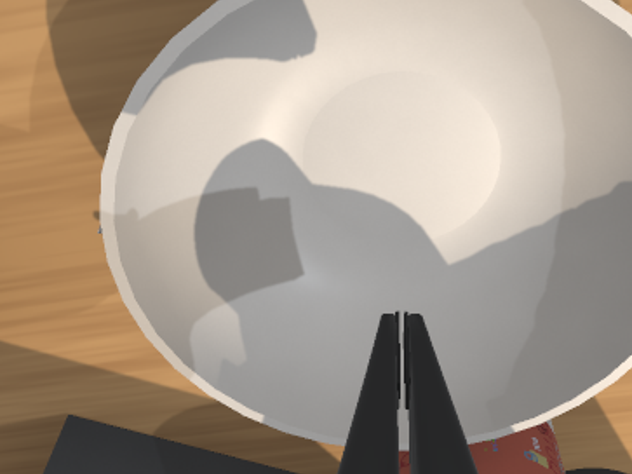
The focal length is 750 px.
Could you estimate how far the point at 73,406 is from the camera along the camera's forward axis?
27.1 cm

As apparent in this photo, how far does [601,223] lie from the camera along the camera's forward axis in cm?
19.4

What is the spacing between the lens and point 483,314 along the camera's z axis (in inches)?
8.57

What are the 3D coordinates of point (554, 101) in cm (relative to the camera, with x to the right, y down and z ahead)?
(6.0, -3.4, 18.4)

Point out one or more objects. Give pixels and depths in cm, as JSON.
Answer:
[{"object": "bowl", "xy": [410, 187], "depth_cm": 20.6}]

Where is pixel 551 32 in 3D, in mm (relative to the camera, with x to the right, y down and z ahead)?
(54, -46, 165)

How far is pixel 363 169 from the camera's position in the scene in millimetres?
203

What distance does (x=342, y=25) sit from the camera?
0.18m

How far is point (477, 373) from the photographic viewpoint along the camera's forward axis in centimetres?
21.5

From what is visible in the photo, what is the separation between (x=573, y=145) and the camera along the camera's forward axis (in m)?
0.19

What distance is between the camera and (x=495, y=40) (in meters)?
0.18
